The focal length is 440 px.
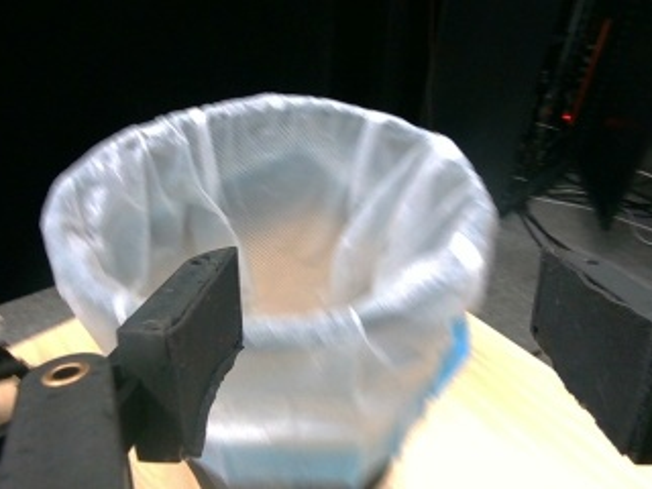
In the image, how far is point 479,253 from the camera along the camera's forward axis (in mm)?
202

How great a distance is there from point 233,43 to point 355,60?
45.8 cm

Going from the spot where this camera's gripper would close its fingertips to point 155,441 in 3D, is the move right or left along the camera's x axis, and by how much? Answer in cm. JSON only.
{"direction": "left", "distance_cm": 4.2}

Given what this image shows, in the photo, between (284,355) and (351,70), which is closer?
(284,355)

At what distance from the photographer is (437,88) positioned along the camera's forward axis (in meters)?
1.53

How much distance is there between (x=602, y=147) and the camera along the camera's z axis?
164.5 centimetres

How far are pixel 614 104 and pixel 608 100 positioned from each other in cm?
7.0

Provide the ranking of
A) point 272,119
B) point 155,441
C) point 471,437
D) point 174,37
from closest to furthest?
point 155,441, point 272,119, point 471,437, point 174,37

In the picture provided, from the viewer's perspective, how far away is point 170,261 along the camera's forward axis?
33.2 cm

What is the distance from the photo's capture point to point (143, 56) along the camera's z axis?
1.14 m

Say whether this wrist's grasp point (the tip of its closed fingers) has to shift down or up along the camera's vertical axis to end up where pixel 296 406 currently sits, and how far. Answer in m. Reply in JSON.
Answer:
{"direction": "down", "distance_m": 0.059}

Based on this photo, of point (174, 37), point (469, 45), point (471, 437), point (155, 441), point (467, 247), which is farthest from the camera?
point (469, 45)

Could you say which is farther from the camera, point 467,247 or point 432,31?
point 432,31

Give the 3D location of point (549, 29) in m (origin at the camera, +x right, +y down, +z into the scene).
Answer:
(0.687, -0.662, 1.321)

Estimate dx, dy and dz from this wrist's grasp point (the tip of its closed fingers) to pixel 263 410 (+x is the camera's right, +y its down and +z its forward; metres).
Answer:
(-0.040, 0.061, 0.070)

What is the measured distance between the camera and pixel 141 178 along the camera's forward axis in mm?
293

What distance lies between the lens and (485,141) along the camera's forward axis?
160.4 cm

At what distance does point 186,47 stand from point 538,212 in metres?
1.45

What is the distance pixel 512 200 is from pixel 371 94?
0.71 meters

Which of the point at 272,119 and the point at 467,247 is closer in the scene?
the point at 467,247

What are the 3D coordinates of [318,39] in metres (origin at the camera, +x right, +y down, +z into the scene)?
(-0.021, -0.661, 1.428)

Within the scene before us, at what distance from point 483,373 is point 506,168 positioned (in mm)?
1349

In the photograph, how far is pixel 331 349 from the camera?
0.17m

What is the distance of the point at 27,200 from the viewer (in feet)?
3.78

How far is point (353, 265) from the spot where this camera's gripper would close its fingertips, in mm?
248

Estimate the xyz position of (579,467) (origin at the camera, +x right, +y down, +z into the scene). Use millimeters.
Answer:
(231, 203, 388)

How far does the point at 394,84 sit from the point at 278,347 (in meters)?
1.50
